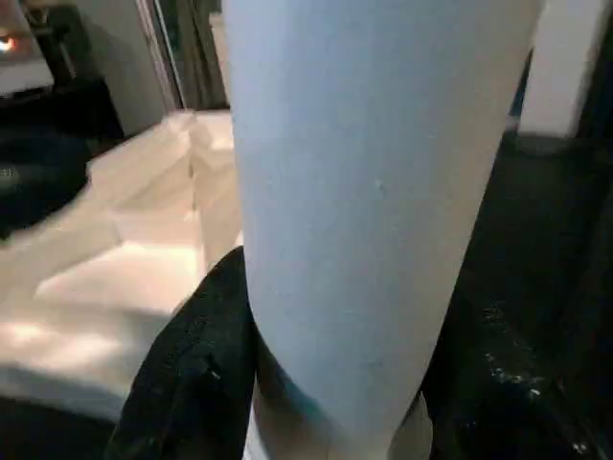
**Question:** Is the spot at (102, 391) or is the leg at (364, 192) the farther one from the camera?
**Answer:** The spot at (102, 391)

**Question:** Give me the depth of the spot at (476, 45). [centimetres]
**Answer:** Around 4cm

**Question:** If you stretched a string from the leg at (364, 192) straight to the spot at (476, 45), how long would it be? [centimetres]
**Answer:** Around 2cm

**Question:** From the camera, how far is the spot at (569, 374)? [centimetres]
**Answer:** Around 23cm

